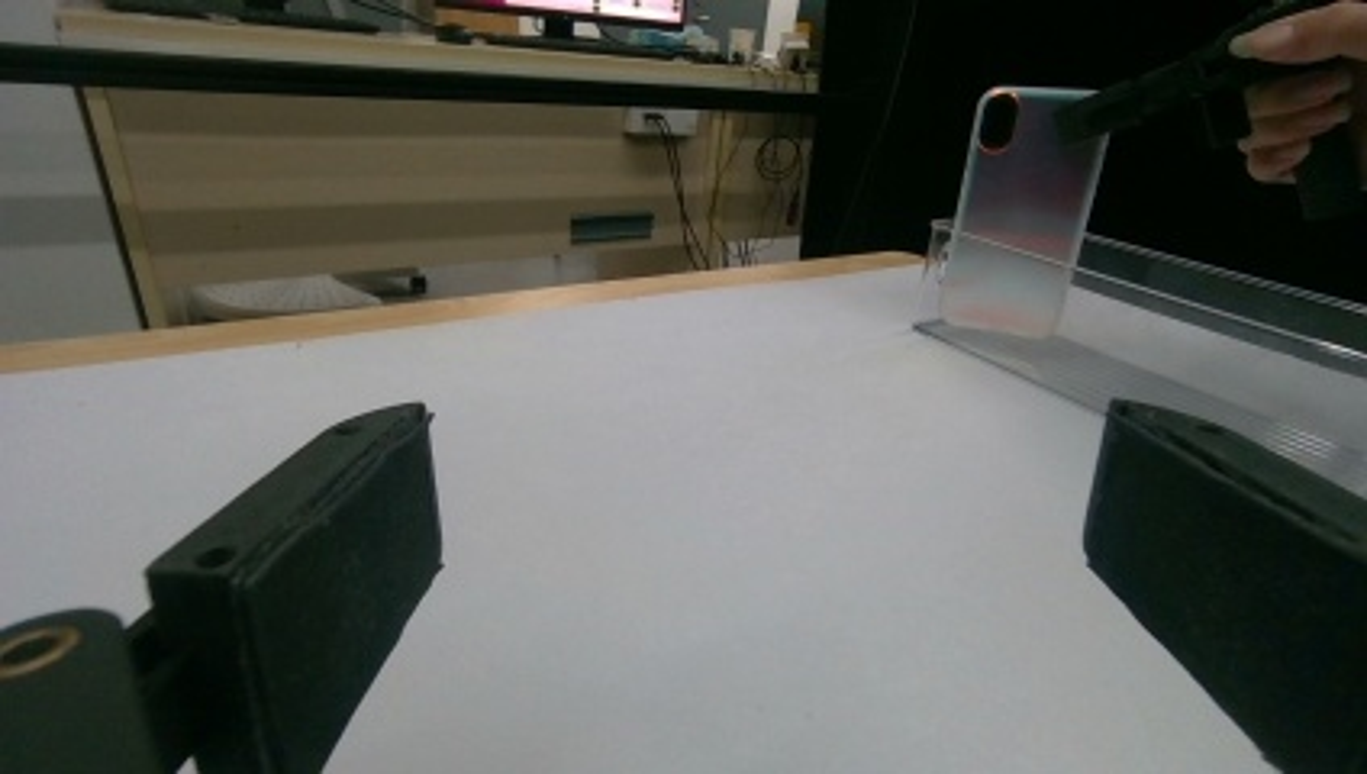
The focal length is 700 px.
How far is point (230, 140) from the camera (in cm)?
115.9
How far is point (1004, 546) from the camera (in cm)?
27.0
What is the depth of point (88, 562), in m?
0.219
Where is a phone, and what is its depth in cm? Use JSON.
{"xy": [1033, 172], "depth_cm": 42.4}
